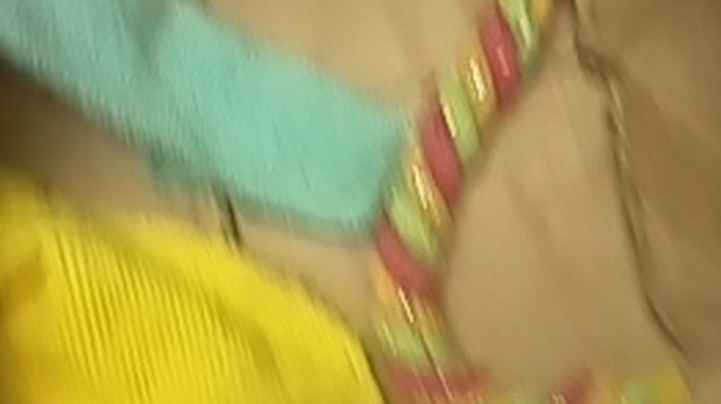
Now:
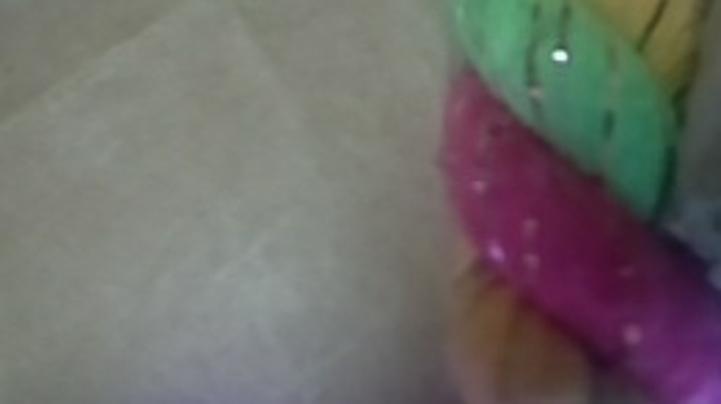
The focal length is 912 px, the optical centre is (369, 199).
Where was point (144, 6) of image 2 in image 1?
out of view
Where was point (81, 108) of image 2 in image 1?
out of view
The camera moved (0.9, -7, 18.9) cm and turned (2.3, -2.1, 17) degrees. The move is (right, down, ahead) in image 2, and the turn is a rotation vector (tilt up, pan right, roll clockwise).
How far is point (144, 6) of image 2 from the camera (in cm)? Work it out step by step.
In image 1: out of view, so can't triangulate
Estimated depth ≈ 6.3 cm
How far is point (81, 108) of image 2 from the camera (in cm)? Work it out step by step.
In image 1: out of view, so can't triangulate
Estimated depth ≈ 6.3 cm
